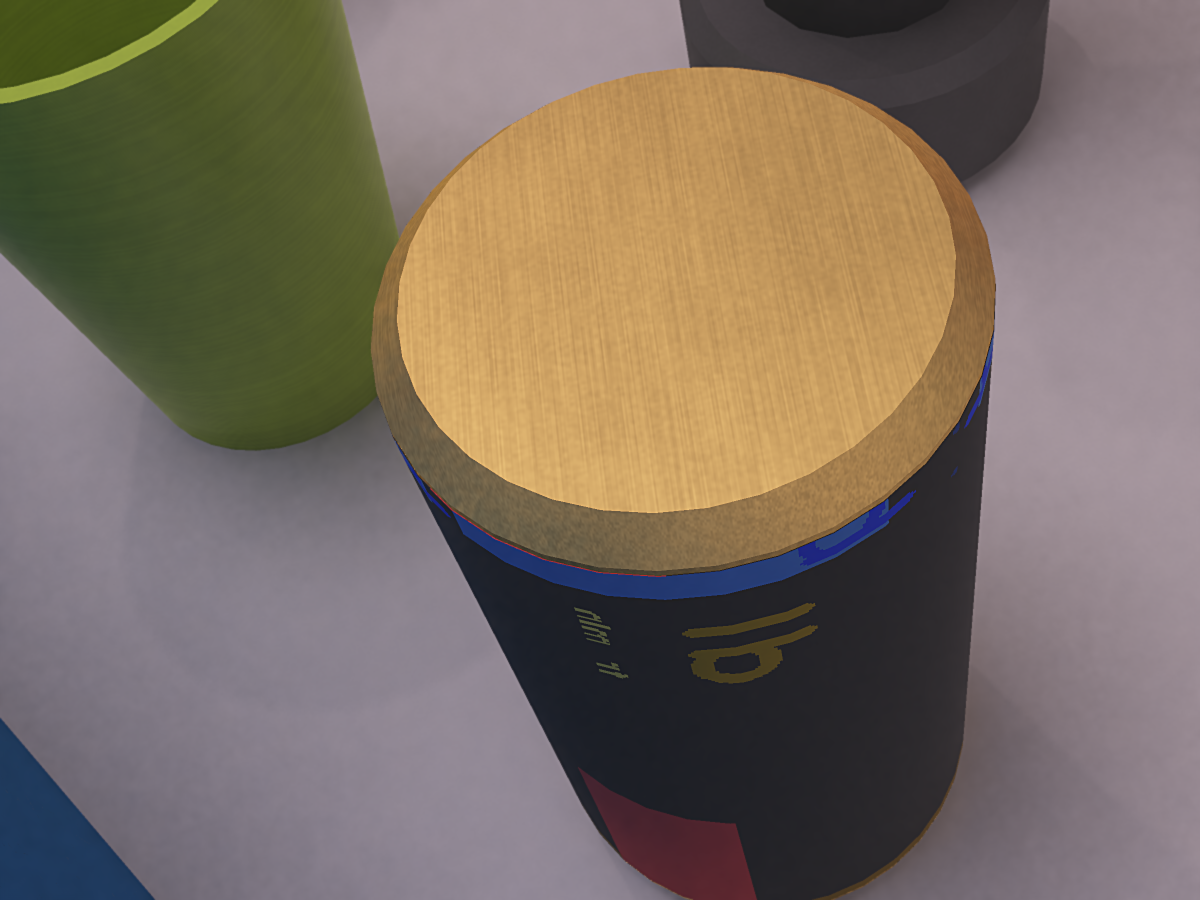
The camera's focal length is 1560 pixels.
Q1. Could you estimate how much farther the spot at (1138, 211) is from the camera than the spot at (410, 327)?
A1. 0.143 m

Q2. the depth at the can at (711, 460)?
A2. 0.148 m

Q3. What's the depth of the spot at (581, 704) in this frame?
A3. 0.185 m

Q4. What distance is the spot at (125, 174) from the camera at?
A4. 0.231 m

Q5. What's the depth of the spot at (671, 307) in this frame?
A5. 0.159 m

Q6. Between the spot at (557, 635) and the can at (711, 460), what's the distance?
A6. 0.032 m

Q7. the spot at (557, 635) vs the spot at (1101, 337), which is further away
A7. the spot at (1101, 337)

